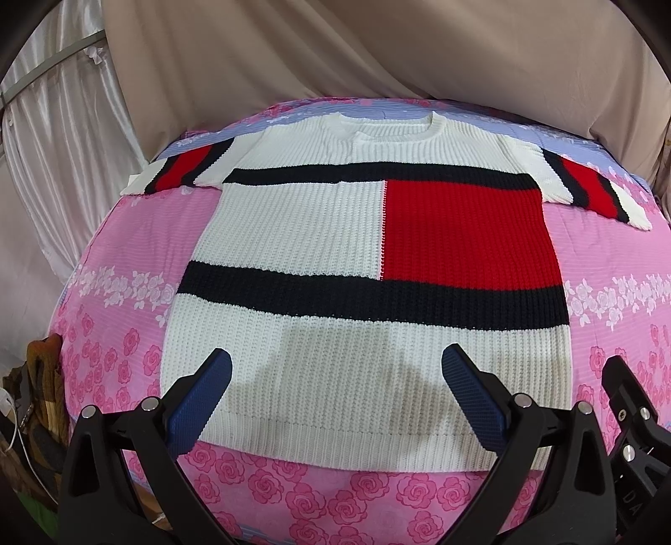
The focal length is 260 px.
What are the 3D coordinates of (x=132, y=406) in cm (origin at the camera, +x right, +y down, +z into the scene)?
(-23.3, 15.2, 19.7)

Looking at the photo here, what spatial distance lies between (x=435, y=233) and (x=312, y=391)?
0.206 meters

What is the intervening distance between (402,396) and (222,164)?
44.4 cm

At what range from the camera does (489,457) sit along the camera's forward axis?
14.4 cm

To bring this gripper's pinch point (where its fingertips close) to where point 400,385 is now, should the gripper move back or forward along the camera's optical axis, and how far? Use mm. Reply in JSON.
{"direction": "forward", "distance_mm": 64}

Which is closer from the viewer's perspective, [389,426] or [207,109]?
[389,426]

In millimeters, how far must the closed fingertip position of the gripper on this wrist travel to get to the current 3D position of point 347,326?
99

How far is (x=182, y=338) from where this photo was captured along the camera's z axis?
227 mm

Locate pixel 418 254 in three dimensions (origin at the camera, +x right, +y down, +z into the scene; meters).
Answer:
(0.086, -0.020, 0.256)

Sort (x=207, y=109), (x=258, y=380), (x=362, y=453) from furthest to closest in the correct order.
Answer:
(x=207, y=109) > (x=258, y=380) > (x=362, y=453)

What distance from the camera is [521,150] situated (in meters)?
0.351

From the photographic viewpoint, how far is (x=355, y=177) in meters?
0.334

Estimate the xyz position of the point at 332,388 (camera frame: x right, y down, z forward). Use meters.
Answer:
(-0.002, 0.095, 0.200)

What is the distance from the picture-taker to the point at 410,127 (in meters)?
0.408

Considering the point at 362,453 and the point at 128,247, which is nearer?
the point at 362,453

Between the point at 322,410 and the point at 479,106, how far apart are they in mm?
703

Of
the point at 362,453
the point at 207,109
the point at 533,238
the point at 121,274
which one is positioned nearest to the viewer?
the point at 362,453

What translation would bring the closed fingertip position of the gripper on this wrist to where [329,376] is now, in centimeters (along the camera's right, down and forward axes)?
(-0.4, 5.2, 7.5)

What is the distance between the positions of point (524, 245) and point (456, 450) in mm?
238

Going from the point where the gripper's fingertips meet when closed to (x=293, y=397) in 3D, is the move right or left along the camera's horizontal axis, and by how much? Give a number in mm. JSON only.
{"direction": "left", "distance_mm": 35}

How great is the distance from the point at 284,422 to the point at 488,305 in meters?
0.213

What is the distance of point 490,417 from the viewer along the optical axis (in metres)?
0.064

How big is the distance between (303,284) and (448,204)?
20.2 centimetres

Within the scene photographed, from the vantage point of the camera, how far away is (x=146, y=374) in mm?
219

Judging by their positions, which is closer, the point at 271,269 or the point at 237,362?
the point at 237,362

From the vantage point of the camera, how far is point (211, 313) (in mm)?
243

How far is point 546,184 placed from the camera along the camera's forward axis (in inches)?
11.80
